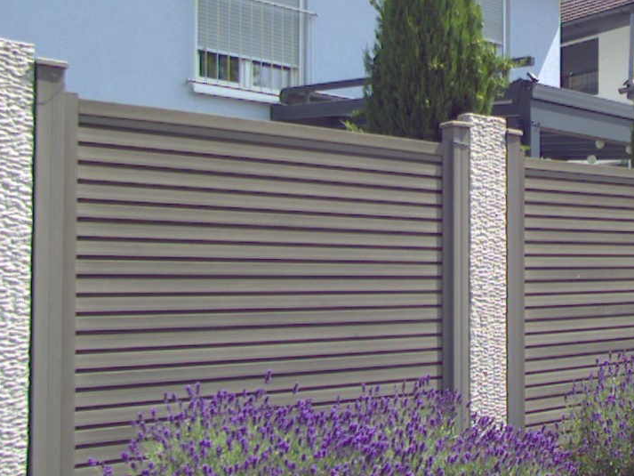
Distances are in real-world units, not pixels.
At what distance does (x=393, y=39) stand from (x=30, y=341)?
229cm

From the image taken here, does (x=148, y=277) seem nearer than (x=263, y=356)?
Yes

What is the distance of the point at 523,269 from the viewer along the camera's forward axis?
174 inches

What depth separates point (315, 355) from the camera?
12.5ft

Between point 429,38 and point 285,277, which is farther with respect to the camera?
point 429,38

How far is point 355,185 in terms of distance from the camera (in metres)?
3.95

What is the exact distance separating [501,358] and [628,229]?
1.23 metres

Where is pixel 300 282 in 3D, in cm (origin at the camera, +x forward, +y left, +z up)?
(381, 6, -18)

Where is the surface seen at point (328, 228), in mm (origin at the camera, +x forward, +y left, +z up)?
(3872, -58, 39)

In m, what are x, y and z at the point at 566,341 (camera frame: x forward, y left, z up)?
(4.64, -1.35, -0.54)

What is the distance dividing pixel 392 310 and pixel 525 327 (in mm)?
831

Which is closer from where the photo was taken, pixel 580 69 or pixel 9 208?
pixel 9 208

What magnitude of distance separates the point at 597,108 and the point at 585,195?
2.41 metres

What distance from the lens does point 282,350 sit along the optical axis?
3.72 metres

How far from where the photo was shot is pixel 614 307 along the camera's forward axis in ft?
15.9

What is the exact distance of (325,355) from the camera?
3821 mm

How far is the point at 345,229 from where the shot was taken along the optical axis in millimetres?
3929

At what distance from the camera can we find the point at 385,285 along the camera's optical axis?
402 centimetres

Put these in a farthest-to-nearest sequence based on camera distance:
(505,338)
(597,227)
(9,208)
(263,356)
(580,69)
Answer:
1. (580,69)
2. (597,227)
3. (505,338)
4. (263,356)
5. (9,208)

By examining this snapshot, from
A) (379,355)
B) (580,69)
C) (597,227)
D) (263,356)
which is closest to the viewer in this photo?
(263,356)

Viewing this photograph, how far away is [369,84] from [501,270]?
3.90 ft

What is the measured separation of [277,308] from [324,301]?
23 cm

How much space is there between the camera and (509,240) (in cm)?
441
